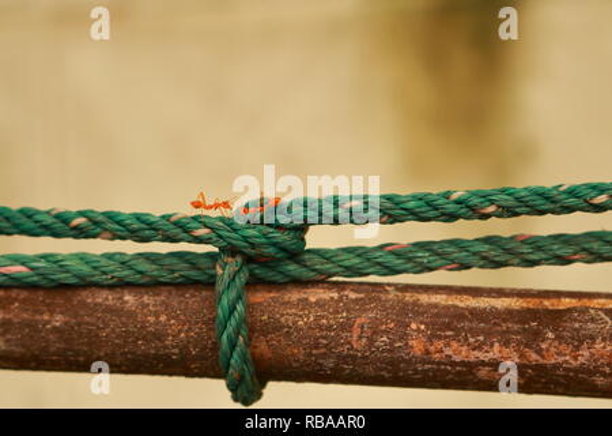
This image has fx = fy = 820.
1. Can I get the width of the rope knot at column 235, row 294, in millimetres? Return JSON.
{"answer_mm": 19}
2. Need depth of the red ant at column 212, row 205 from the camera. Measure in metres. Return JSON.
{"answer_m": 0.18}
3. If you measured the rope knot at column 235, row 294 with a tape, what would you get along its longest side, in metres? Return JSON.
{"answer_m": 0.04}
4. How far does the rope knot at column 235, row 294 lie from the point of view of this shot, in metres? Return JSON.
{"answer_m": 0.16}
